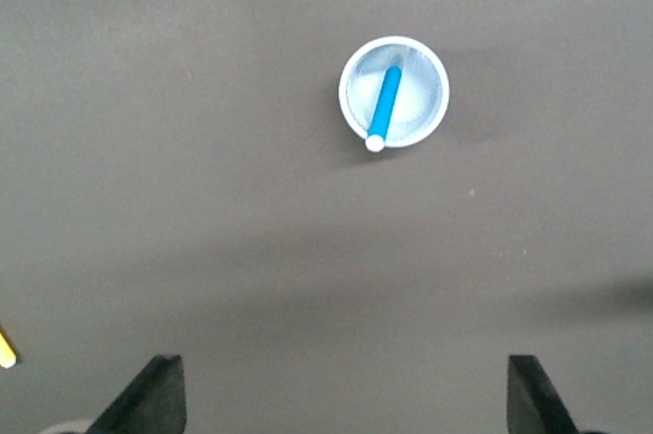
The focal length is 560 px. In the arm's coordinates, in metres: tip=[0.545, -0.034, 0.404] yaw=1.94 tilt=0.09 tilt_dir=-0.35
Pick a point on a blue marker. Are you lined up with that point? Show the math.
Blue marker: pixel (377, 129)
Spot straight below the gripper: (379, 166)
Gap right in the image ≈ 0.002 m
Gap up in the image ≈ 0.047 m
Image right, in the arm's axes = (cos(yaw), sin(yaw)) = (cos(1.94), sin(1.94)) = (-0.361, 0.933)
Image up, in the arm's axes = (-sin(yaw), cos(yaw)) = (-0.933, -0.361)
Move = gap right × image right + gap up × image up = 0.002 × (-0.361, 0.933) + 0.047 × (-0.933, -0.361) = (-0.045, -0.015) m
New position = tip + move = (0.545, -0.034) + (-0.045, -0.015) = (0.500, -0.049) m
Distance to move = √((-0.045)² + (-0.015)²) = 0.047 m
Lined up (within 0.02 m)? 0.047 ≥ 0.02, so no
